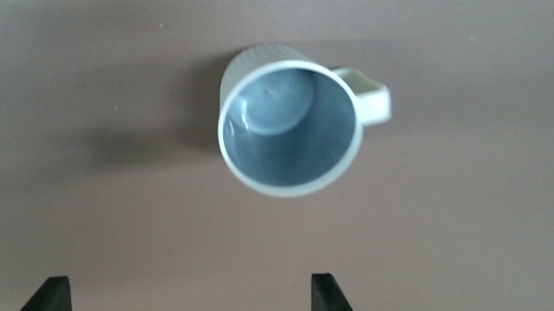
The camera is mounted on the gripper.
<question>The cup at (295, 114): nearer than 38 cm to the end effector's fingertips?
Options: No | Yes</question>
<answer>Yes</answer>
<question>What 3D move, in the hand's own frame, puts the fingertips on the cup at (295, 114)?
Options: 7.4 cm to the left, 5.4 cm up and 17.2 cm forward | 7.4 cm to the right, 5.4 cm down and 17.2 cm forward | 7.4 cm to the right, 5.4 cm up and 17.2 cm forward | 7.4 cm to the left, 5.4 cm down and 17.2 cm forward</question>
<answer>7.4 cm to the right, 5.4 cm up and 17.2 cm forward</answer>
